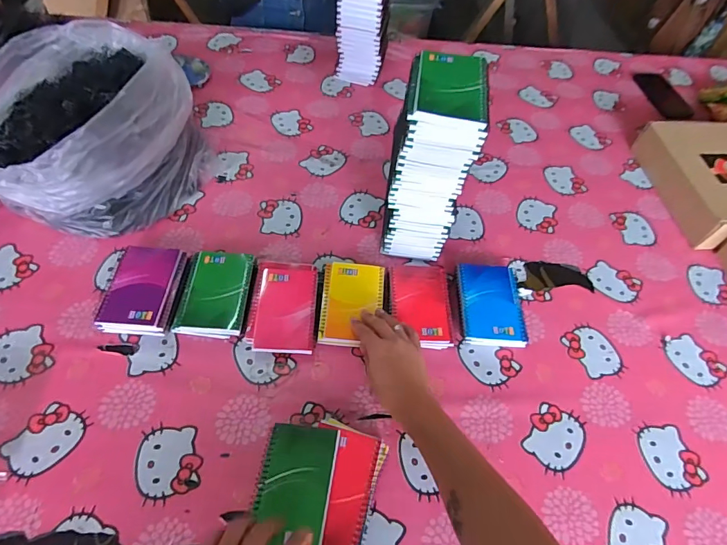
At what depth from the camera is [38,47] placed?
74.5 cm

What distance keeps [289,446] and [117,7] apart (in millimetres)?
2454

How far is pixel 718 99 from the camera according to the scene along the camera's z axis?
1000 mm

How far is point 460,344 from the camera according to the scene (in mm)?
646

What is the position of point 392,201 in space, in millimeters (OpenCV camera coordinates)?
(41, -101, 622)

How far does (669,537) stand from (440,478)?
0.324 m

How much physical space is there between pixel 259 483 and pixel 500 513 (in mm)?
265

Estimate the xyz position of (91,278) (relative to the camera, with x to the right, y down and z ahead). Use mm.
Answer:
(-412, 9, 660)

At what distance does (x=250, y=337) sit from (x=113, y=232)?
293 millimetres

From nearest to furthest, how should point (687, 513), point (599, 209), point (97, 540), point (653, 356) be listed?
point (97, 540) → point (687, 513) → point (653, 356) → point (599, 209)

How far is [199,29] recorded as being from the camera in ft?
3.573

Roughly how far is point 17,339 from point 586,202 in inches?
37.98

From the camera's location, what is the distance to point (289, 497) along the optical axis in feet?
1.599

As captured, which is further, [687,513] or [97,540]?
[687,513]

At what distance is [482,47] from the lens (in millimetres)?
1166

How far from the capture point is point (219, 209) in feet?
2.491

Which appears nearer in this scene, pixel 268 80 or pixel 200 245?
pixel 200 245

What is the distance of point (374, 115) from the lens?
3.095ft

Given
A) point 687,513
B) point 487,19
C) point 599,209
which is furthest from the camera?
point 487,19

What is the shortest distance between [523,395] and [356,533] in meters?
0.288

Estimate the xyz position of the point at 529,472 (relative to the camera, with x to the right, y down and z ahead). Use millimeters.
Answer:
(209, 252, 550)

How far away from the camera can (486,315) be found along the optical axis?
2.134 feet

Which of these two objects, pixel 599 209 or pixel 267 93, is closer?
pixel 599 209
